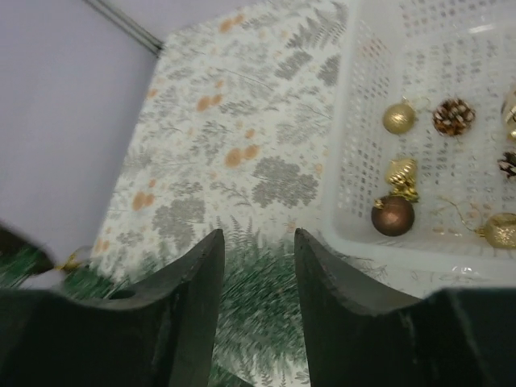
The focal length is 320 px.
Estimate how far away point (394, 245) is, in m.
0.356
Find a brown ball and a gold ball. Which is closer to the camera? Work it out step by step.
Brown ball: pixel (393, 215), depth ≈ 34.8 cm
Gold ball: pixel (400, 114), depth ≈ 38.8 cm
Compare the depths: 34.8 < 38.8
Answer: brown ball
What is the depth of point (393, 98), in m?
0.437
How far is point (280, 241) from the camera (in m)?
0.476
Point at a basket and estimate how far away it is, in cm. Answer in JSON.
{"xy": [438, 50], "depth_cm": 42.1}
